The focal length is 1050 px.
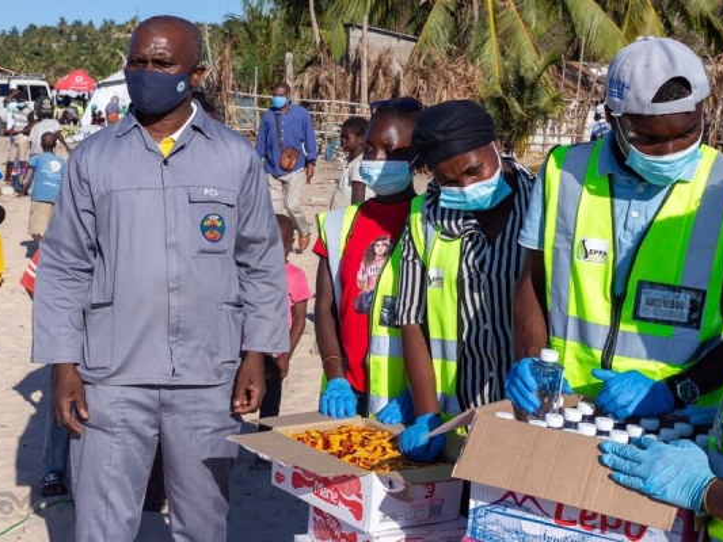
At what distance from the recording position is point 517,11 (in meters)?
26.5

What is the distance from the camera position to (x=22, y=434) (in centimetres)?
666

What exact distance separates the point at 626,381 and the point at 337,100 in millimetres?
20977

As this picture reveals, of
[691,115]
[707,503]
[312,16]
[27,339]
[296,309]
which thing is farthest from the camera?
[312,16]

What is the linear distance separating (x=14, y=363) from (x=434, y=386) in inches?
233

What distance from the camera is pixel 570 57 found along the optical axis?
30.3 metres

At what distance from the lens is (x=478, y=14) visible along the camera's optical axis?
2648 cm

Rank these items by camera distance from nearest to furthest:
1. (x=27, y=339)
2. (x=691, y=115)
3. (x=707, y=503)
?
(x=707, y=503)
(x=691, y=115)
(x=27, y=339)

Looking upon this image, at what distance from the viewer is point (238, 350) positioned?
136 inches

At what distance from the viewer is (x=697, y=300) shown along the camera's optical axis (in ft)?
8.97

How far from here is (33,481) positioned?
18.8ft

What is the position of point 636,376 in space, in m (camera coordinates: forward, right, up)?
(2.67, 0.70, -0.27)

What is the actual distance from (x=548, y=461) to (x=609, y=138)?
3.49 ft

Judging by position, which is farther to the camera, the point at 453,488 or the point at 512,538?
the point at 453,488

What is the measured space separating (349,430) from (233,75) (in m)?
23.1

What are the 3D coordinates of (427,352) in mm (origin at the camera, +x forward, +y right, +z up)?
(3374, 213, -263)

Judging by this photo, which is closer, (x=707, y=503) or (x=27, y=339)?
(x=707, y=503)

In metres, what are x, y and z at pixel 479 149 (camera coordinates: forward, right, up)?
(3.25, 0.36, 0.37)

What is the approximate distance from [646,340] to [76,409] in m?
1.73

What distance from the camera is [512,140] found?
67.9ft

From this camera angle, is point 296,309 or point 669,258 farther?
point 296,309

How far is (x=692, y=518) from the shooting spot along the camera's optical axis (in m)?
2.23

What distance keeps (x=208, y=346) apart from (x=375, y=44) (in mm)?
21802
